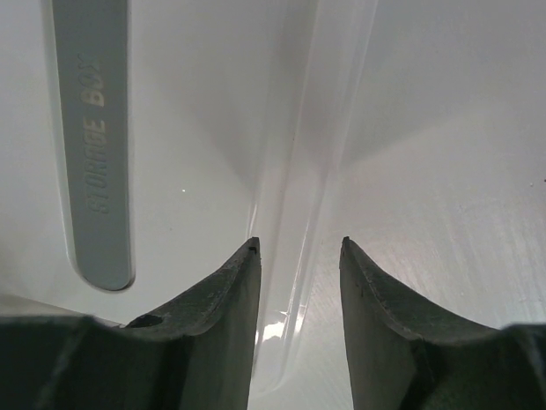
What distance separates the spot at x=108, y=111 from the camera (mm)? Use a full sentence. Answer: The distance between the lens and the spot at x=108, y=111 is 182 millimeters.
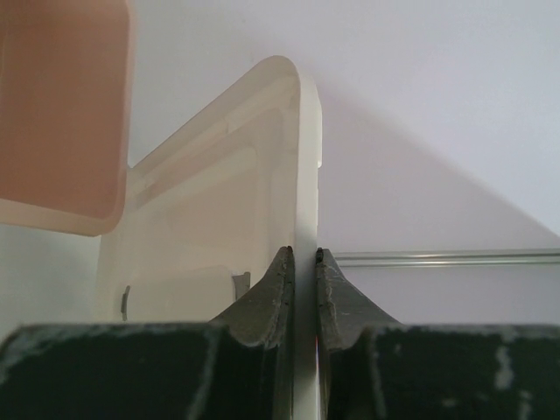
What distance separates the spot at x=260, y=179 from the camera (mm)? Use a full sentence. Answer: The distance between the lens and the spot at x=260, y=179 is 185 millimeters.
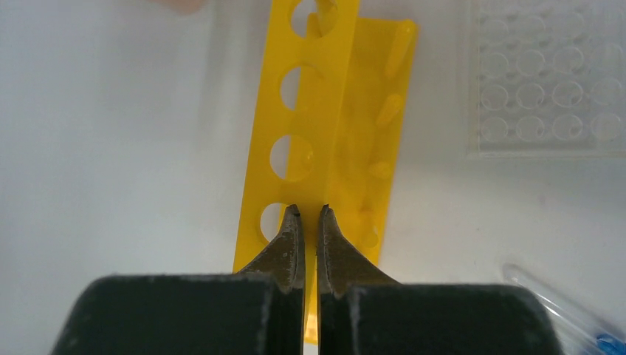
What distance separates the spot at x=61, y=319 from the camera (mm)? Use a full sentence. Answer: The distance between the lens and the spot at x=61, y=319 is 310 millimeters.
